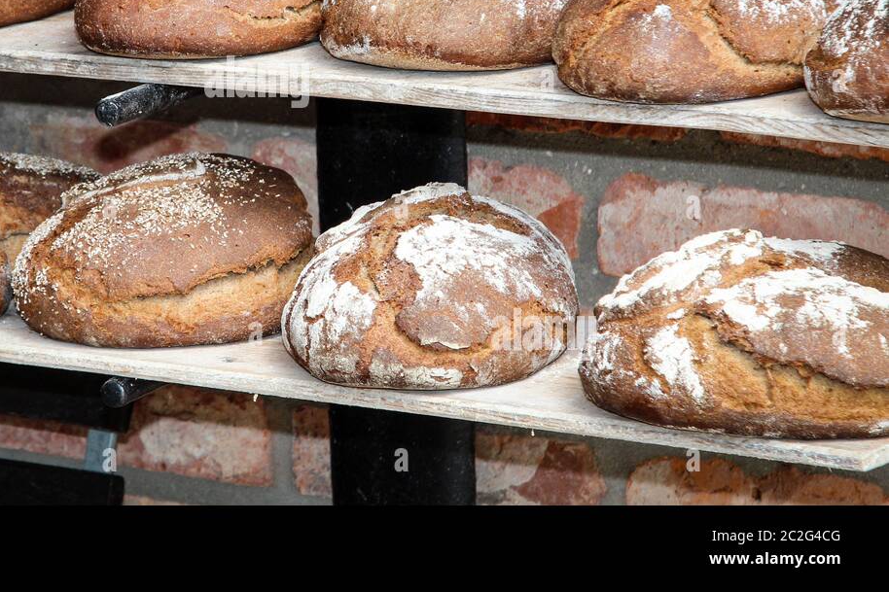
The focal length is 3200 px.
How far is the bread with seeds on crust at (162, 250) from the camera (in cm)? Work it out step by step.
Edges: (16, 259), (313, 244)
Actual size ≈ 20.9 cm
Size in pixels = √((313 - 16)² + (259 - 244)²) = 297 px
Distance from the camera = focal length × actual size / size in pixels = 3200 × 20.9 / 297 = 225.2 cm
